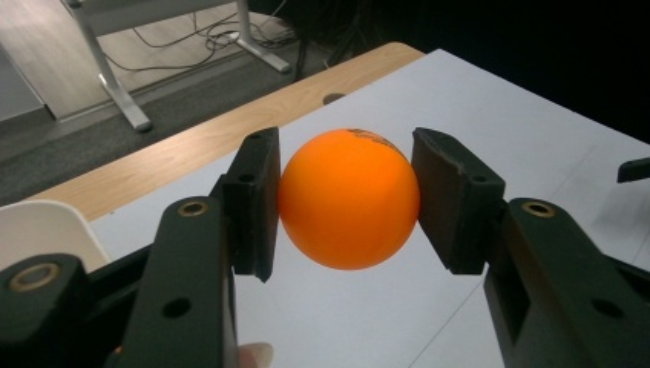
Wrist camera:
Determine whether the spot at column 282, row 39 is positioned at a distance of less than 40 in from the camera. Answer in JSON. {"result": false}
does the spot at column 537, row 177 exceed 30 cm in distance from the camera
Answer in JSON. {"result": true}
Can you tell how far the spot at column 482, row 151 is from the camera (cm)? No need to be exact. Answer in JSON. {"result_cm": 44}
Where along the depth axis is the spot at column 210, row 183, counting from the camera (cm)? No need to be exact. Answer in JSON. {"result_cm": 38}
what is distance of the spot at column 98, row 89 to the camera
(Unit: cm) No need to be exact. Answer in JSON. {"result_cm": 166}
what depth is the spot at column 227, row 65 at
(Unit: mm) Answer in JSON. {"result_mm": 1894}
